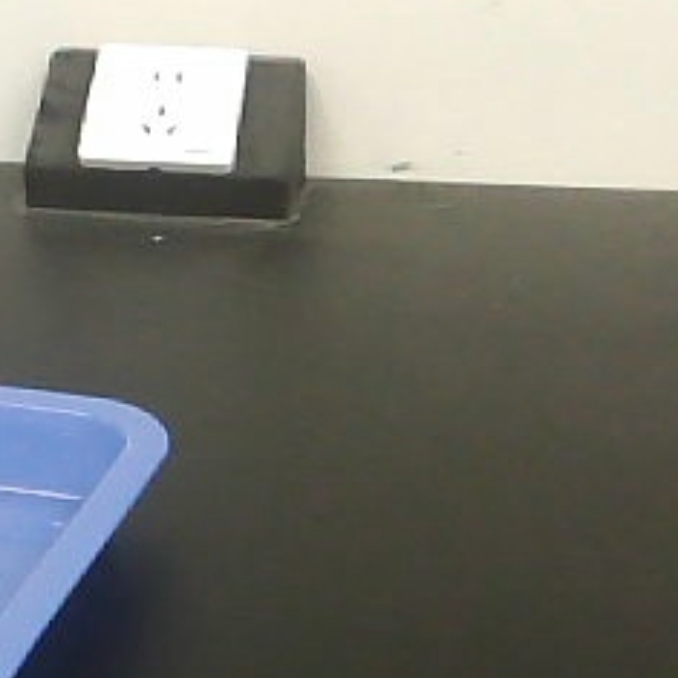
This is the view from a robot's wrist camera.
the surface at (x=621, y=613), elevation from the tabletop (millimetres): 0
